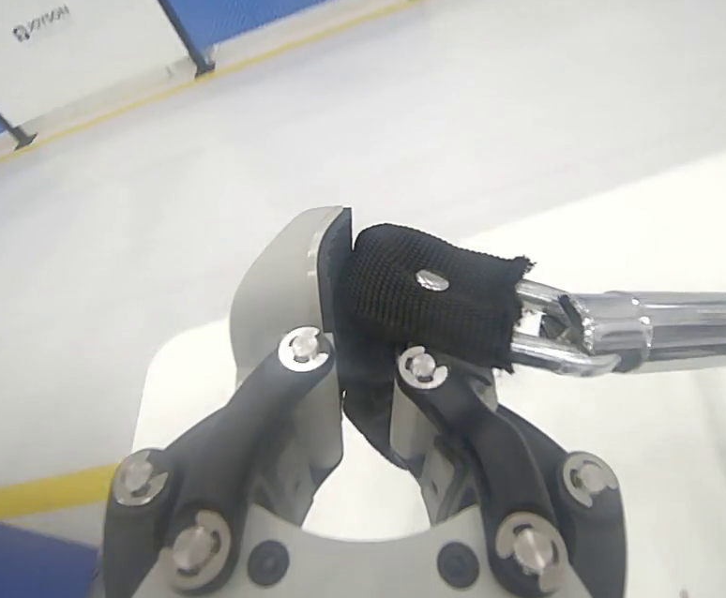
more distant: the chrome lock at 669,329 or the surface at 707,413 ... The surface at 707,413.
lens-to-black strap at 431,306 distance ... 9.8 centimetres.
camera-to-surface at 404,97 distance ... 201.6 centimetres.
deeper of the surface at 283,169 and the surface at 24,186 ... The surface at 24,186.
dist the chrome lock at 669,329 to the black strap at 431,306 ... 5.7 centimetres.
